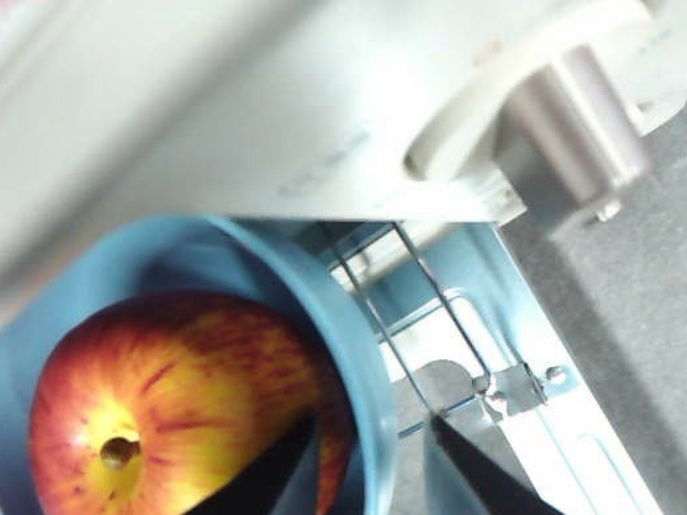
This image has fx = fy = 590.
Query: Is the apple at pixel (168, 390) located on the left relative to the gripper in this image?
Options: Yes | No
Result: Yes
